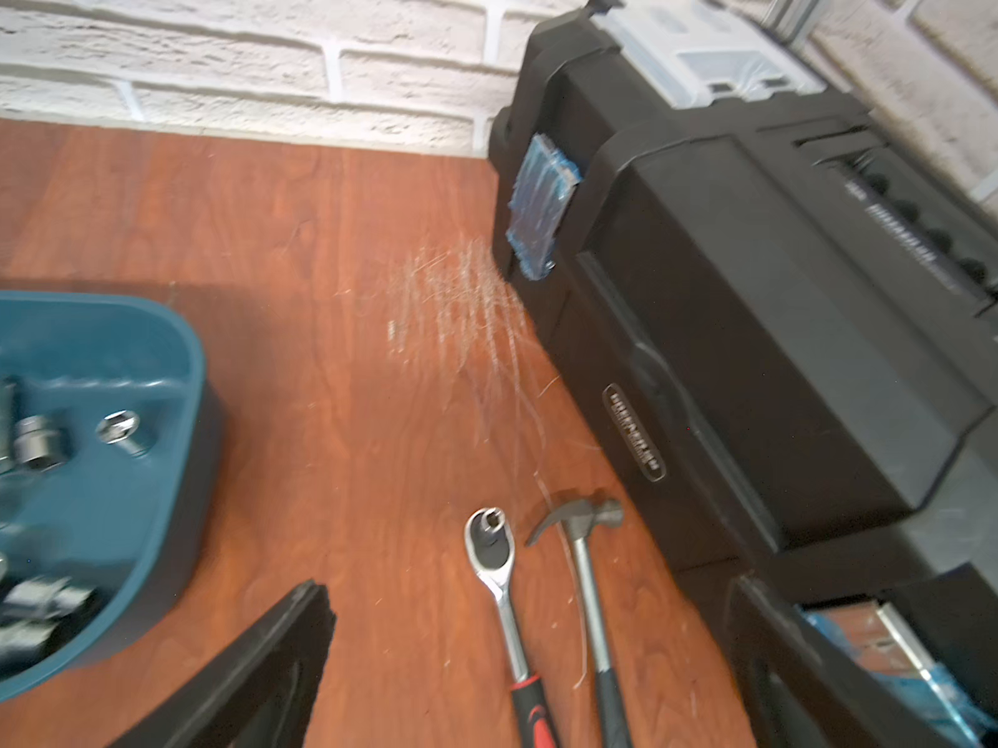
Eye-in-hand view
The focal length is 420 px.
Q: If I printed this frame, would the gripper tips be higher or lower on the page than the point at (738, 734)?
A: higher
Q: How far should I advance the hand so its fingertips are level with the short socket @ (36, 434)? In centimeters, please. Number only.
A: 12.0
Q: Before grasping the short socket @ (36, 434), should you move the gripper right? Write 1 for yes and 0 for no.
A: 0
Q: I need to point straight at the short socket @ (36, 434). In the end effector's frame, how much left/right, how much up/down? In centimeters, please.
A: 26.6 left; 4.0 down
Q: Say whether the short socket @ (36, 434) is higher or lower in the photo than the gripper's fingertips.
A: higher
